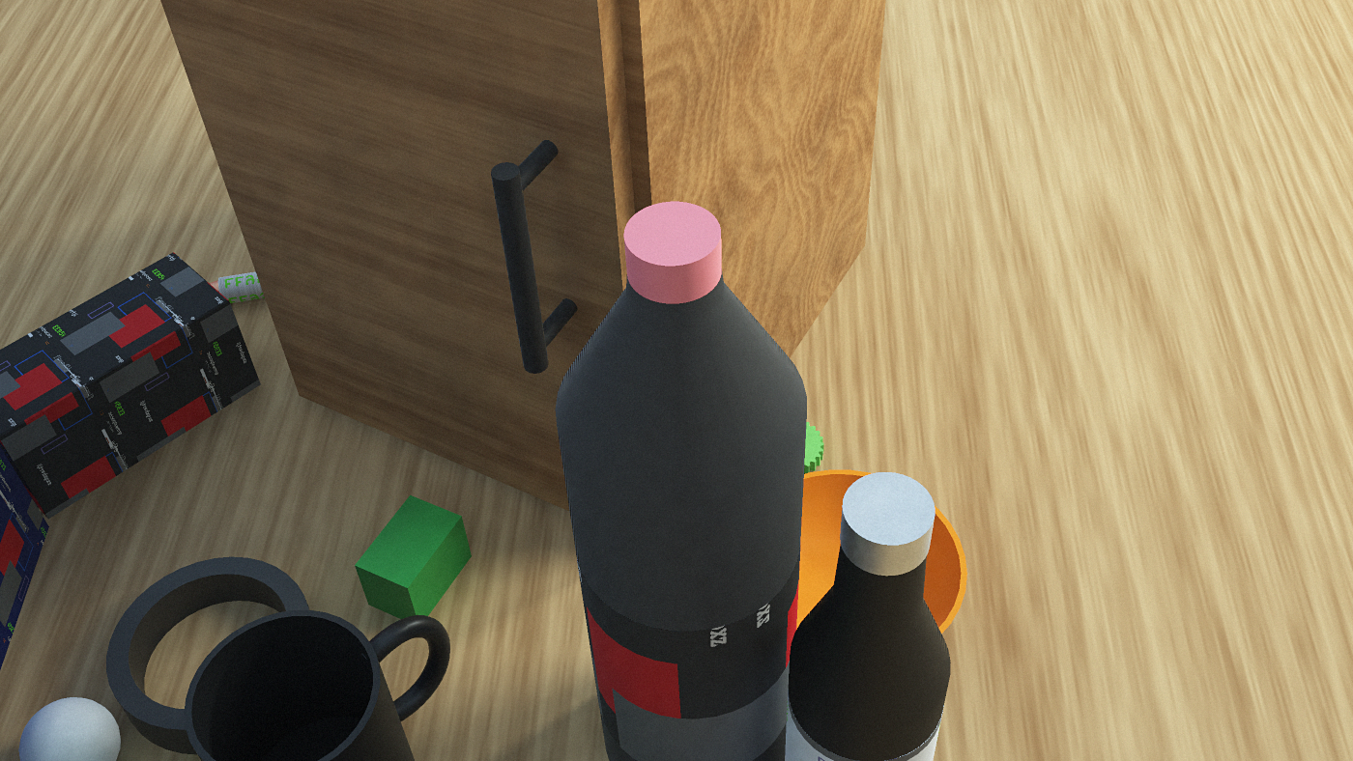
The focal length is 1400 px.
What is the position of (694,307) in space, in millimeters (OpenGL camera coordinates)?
(6, 23, -434)

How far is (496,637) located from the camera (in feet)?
2.287

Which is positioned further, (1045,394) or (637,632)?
(1045,394)

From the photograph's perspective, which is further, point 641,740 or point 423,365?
point 423,365

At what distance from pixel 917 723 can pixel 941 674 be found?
2.0cm

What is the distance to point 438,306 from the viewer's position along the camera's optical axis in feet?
2.212

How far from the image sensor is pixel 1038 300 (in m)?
0.845

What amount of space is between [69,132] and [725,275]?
22.51 inches

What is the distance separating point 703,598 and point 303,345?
35.5 cm

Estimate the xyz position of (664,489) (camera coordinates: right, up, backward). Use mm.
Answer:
(-4, -36, -457)

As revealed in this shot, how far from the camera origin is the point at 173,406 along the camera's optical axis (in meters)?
0.780

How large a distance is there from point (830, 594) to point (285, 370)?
44.5 cm

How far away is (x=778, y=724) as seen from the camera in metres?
0.603

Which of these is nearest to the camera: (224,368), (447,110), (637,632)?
(637,632)

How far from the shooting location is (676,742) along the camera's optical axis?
22.74 inches

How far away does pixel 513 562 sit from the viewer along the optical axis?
0.728 metres

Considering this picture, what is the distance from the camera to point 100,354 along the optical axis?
74.4cm

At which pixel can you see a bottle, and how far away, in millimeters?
(685, 503), 458 millimeters
